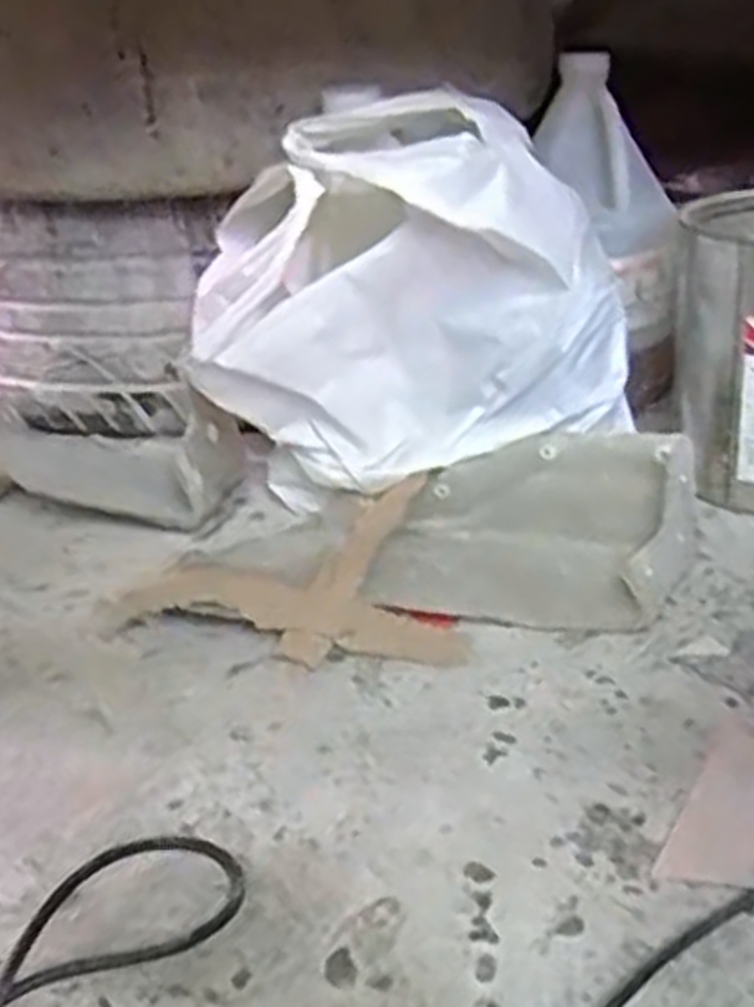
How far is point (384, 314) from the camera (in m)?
0.709
